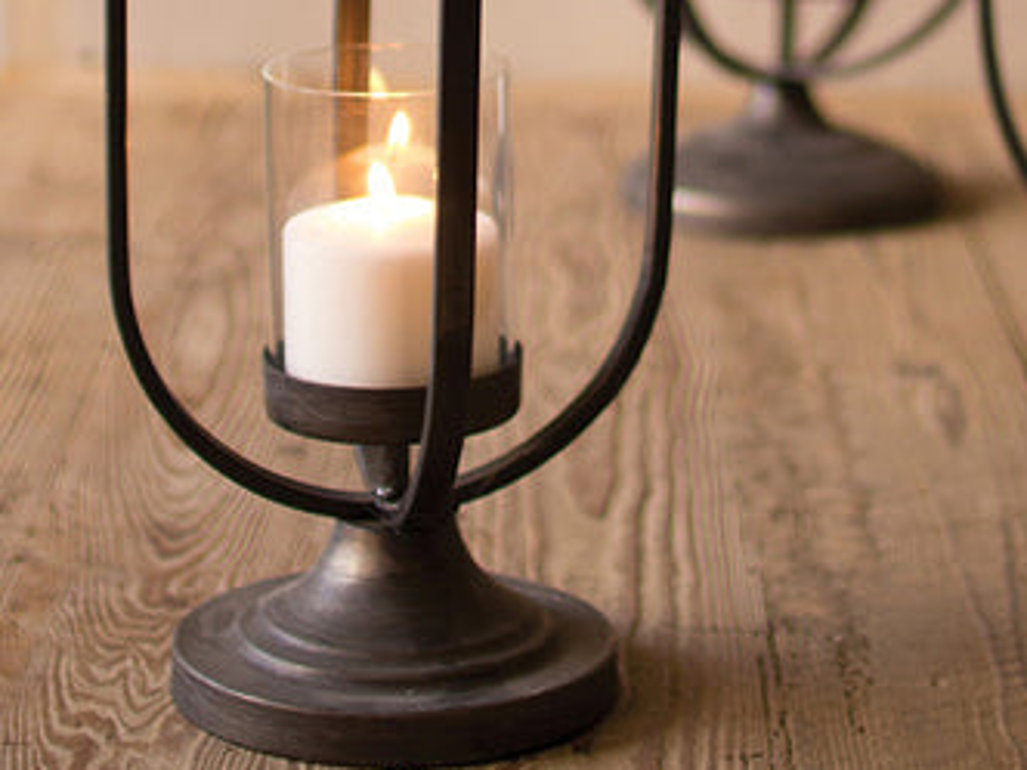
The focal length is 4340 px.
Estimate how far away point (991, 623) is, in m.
1.511
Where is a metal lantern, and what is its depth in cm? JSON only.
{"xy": [354, 97], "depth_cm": 137.9}
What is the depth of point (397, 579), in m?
1.406
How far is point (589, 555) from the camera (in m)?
1.564
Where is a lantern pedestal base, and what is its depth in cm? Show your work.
Pixel: (394, 657)
Endpoints: (174, 657), (617, 660)
Span in the image = sqrt((617 - 174)**2 + (660 - 657)**2) = 443 px
Actual span ~ 14.3 cm
Depth = focal length * actual span / span in the image = 4340 * 14.3 / 443 = 140.1 cm
